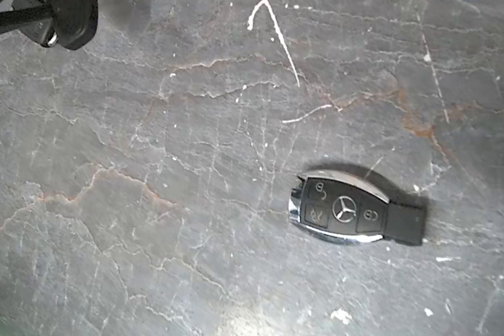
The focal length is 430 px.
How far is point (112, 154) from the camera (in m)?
0.337
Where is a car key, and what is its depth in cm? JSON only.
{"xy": [342, 209], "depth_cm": 23.5}
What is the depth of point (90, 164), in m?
0.346
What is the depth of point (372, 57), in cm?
25.8
